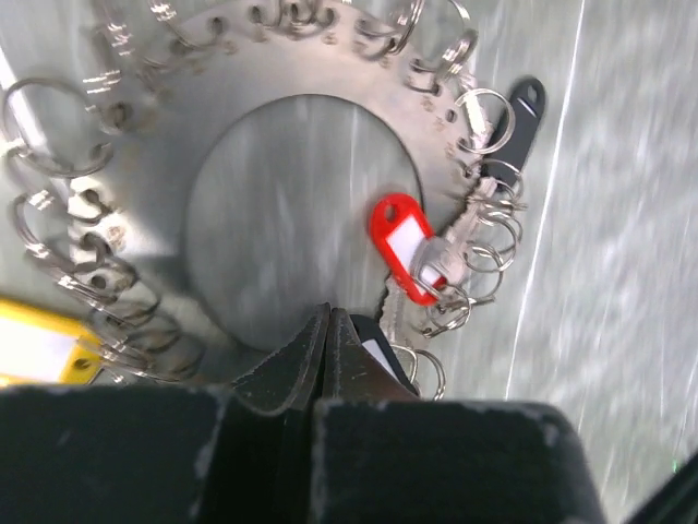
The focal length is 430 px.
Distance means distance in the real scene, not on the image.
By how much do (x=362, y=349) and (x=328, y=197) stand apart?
0.06m

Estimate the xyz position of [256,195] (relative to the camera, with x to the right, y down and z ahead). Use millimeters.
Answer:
(-28, -21, 132)

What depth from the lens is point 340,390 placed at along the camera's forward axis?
0.08m

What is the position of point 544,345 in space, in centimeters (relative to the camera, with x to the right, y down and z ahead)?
(10.4, 4.3, 22.4)

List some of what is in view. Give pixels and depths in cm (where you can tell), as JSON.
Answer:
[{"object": "red tag", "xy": [402, 246], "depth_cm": 15.7}, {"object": "black fob", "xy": [524, 115], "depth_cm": 17.6}, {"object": "keyring", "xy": [296, 131]}, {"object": "yellow tag", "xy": [38, 347], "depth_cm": 11.2}]

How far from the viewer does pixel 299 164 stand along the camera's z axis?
0.14 meters

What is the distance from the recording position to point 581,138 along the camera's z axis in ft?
0.65

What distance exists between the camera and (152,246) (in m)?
0.12

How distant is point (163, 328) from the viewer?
0.13 meters

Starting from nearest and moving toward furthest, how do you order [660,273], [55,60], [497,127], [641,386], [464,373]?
[55,60]
[497,127]
[464,373]
[660,273]
[641,386]

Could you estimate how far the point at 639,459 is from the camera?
1.053 ft

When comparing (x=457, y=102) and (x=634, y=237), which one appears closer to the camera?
(x=457, y=102)

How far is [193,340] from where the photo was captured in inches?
5.23

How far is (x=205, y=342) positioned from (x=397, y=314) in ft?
0.24

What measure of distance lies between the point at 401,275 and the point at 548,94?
103 millimetres

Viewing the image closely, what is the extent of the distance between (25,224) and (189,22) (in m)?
0.07

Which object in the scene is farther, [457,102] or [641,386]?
[641,386]

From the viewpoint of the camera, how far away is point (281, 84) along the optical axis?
12.7cm
